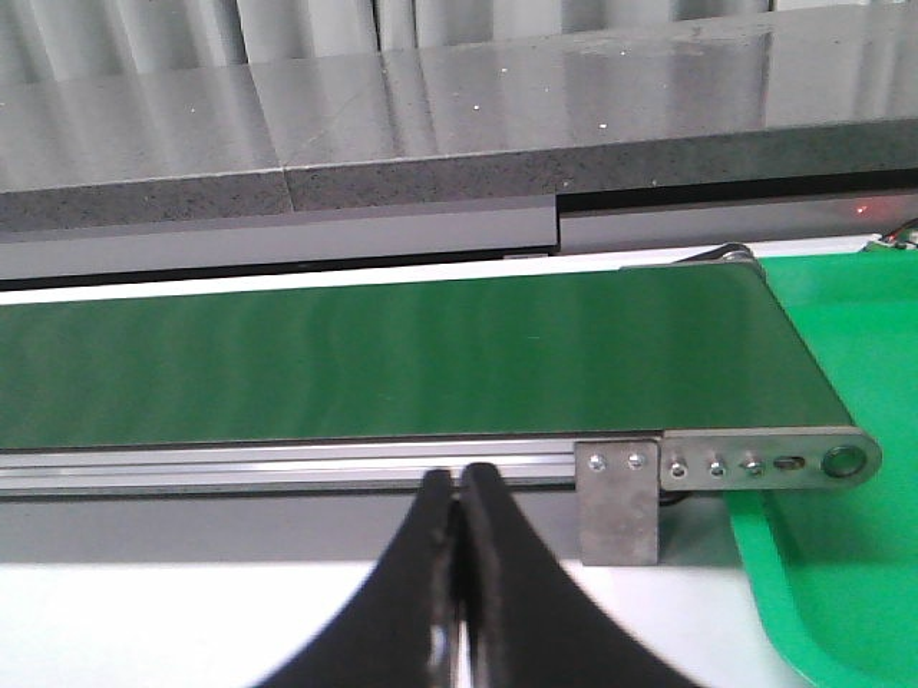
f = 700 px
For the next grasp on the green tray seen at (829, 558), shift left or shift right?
right
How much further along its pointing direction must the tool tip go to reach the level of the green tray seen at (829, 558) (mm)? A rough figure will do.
153 mm
